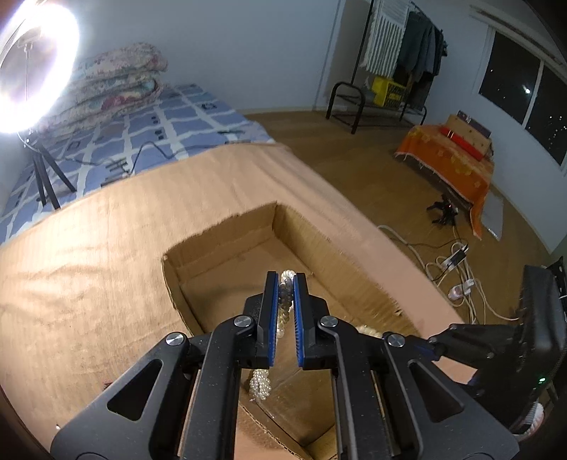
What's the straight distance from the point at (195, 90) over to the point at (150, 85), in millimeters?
345 millimeters
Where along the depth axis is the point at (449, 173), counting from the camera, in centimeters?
111.7 centimeters
